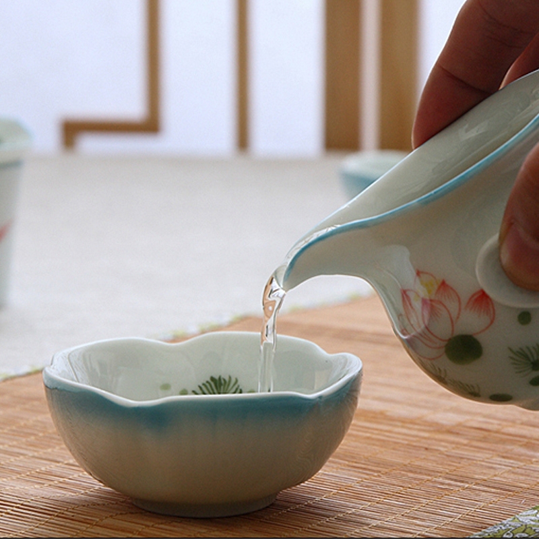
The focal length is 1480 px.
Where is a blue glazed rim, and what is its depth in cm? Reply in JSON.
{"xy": [207, 399], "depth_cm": 30.3}
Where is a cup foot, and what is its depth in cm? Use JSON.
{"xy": [204, 507], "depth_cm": 31.8}
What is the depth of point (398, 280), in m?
0.324
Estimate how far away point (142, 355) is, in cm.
36.4
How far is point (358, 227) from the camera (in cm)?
31.6
